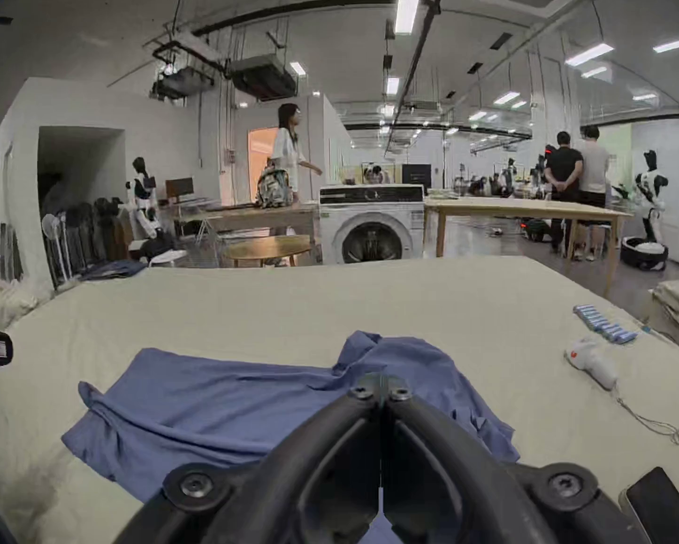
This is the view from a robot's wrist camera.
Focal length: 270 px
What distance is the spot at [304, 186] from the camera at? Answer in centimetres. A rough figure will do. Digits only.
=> 627
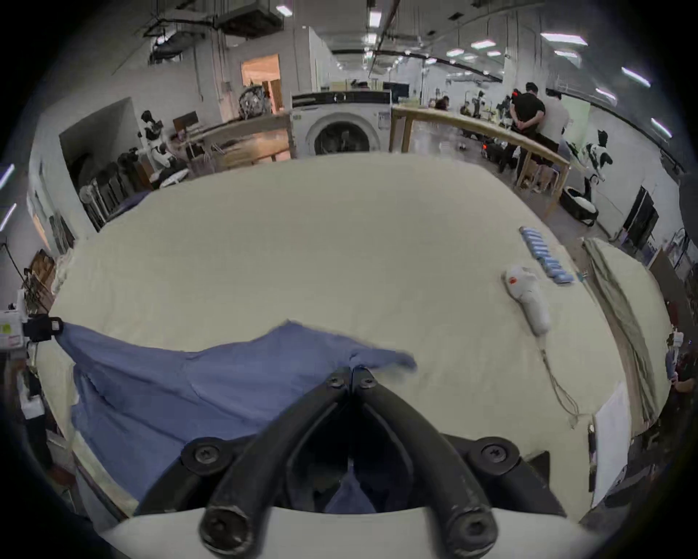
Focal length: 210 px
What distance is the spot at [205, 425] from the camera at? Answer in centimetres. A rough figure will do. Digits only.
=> 14
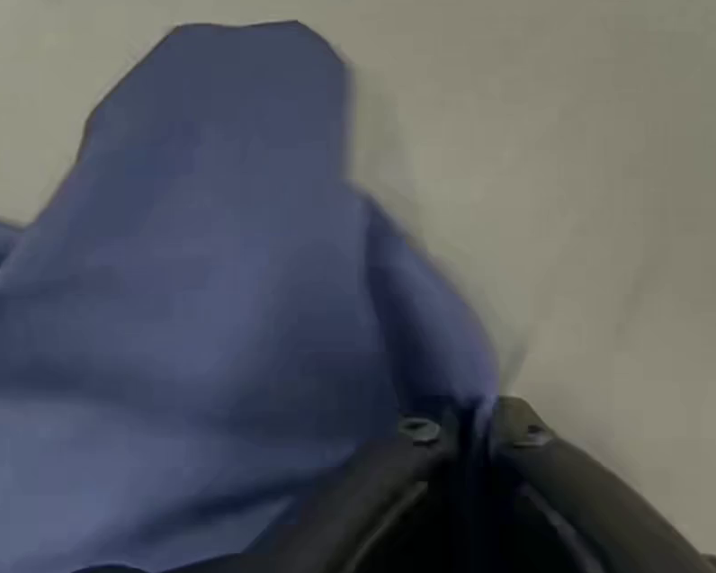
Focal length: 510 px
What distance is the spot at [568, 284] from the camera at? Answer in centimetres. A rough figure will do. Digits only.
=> 12
